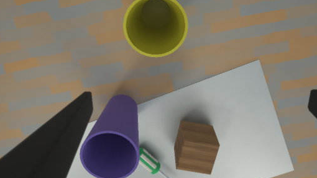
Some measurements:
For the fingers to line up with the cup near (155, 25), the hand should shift 0.023 metres to the left.
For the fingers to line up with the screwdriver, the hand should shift 0.030 metres to the left.
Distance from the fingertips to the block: 0.276 metres.
